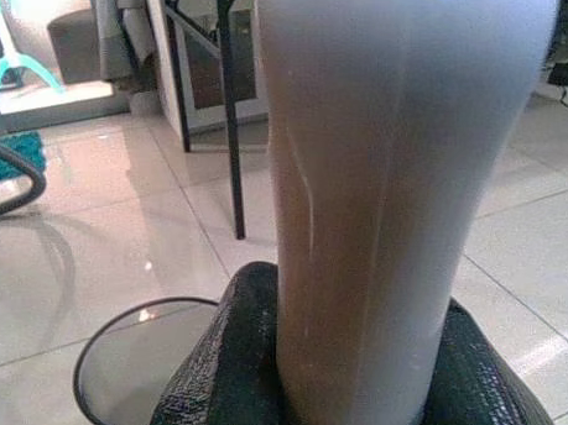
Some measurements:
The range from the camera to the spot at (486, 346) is 64mm.
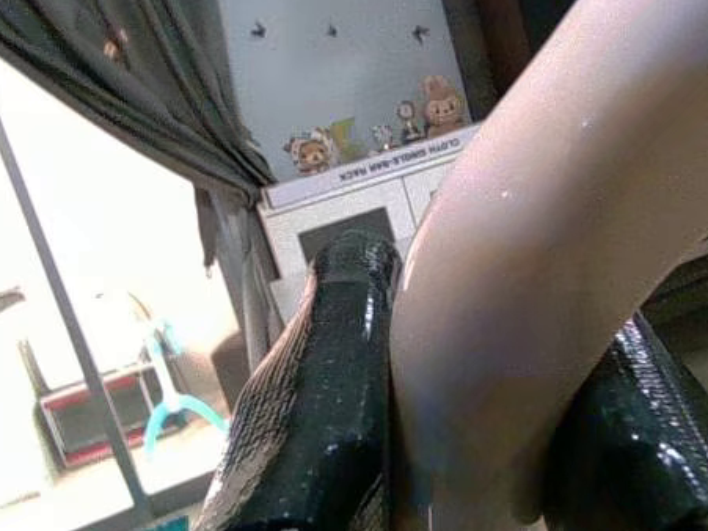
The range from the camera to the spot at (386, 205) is 1386mm.
